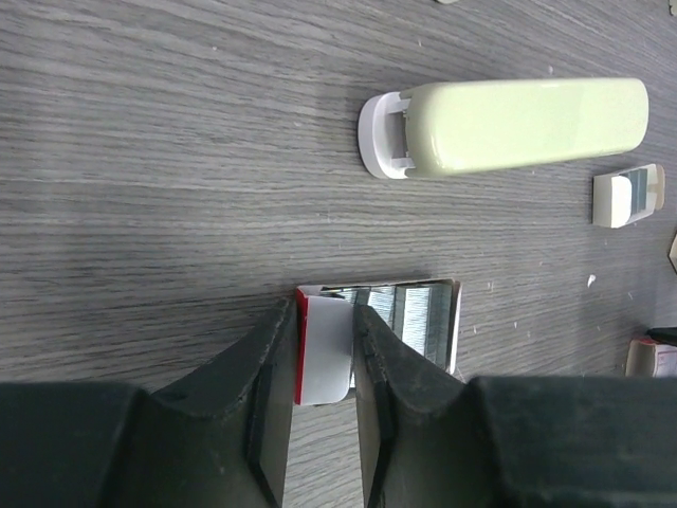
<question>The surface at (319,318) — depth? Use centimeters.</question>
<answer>approx. 14.0cm</answer>
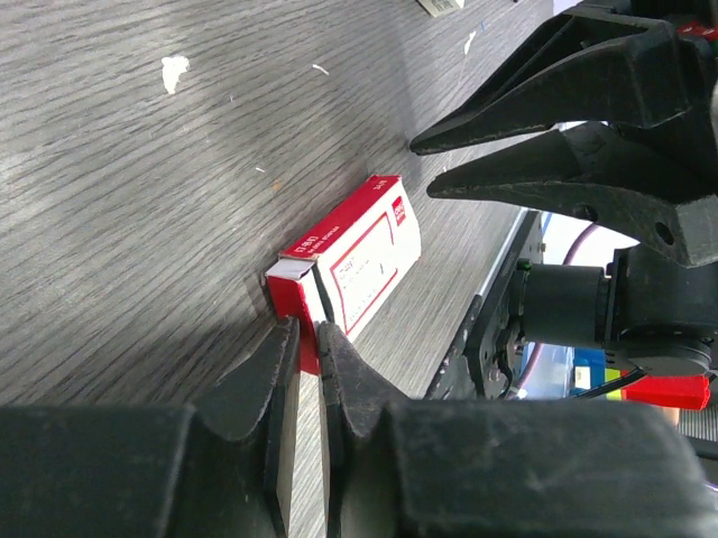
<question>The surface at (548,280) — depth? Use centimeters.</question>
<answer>approx. 37.5cm</answer>
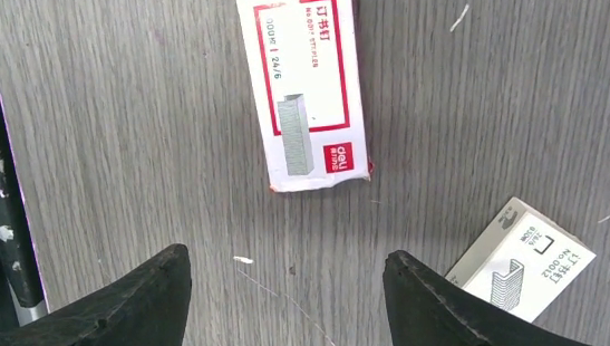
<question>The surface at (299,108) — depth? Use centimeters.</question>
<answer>approx. 16.4cm</answer>
